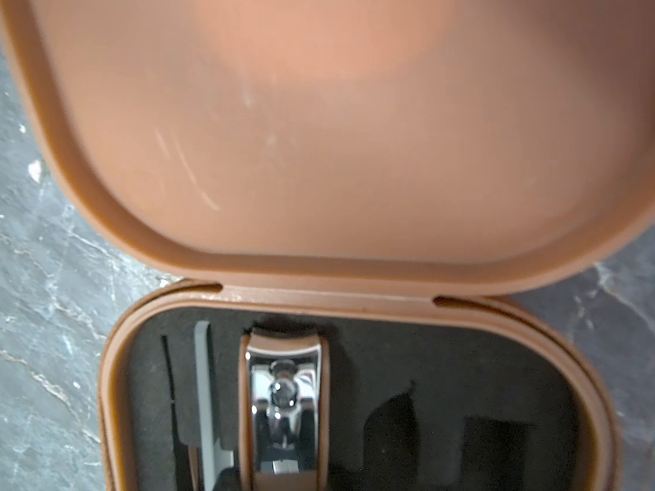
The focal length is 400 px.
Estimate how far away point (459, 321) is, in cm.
7.9
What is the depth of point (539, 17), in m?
0.063
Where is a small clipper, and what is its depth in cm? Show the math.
Pixel: (285, 373)
Edge pixels: (243, 484), (324, 485)
Size in the image = sqrt((324 - 243)**2 + (485 - 484)**2) = 81 px
True size ~ 1.7 cm
Depth = focal length * true size / size in the image = 400 * 1.7 / 81 = 8.4 cm
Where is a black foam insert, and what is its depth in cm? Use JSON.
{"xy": [453, 415], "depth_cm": 8.6}
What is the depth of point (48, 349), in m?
0.123
